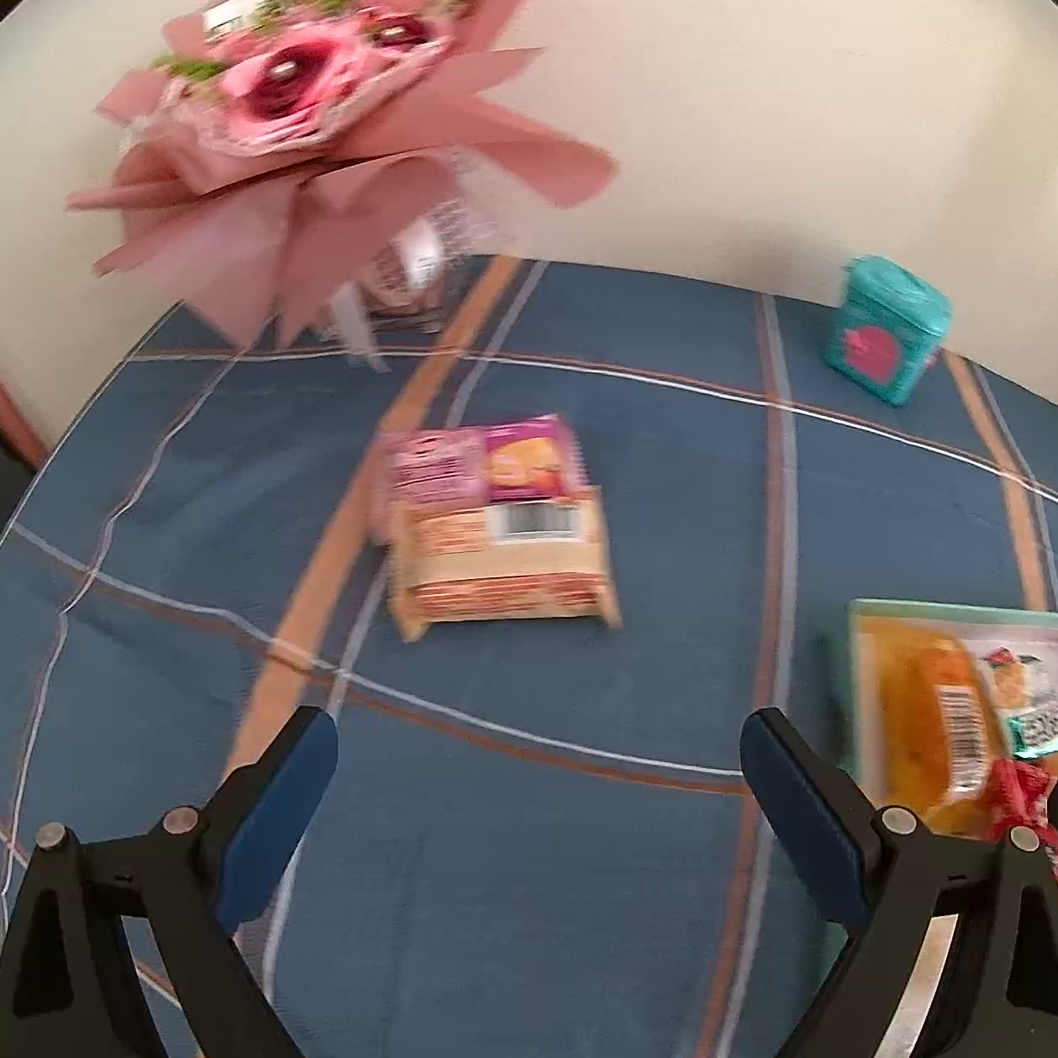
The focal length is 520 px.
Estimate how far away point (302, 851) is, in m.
0.19
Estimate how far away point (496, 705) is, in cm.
21.9
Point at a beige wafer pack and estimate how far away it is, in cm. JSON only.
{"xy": [535, 558], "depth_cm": 21.2}
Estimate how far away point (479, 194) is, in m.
0.36
